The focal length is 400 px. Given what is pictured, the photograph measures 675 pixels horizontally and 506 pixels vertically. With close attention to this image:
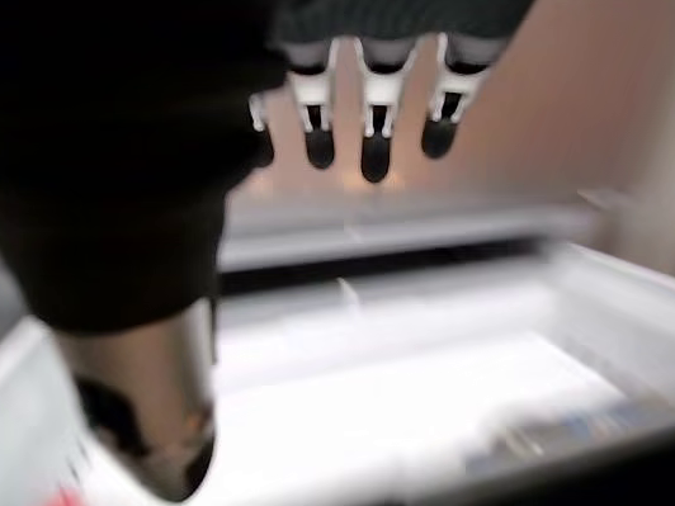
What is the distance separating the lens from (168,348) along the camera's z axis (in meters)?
0.074

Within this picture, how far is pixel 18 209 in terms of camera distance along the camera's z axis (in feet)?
0.177

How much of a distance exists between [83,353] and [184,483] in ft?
0.214

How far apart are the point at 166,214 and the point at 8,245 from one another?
24mm

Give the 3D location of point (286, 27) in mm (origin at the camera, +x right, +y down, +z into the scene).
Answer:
(-9, -39, 71)

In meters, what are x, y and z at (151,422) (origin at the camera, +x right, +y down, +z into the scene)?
(-0.038, 0.035, 0.081)

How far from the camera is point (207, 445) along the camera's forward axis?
0.363ft

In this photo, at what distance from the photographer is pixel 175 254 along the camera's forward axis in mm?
64

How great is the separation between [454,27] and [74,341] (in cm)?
9.1

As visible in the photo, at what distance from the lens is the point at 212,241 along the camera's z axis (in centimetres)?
7.1

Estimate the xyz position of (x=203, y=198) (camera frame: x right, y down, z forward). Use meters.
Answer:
(-0.021, -0.008, 0.061)

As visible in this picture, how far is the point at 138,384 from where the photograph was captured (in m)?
0.075

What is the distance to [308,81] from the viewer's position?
0.531 ft

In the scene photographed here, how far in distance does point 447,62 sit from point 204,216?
0.101m

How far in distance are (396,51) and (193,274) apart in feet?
0.334

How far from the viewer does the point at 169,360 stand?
7.6 cm

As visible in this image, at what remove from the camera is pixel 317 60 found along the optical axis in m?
0.135
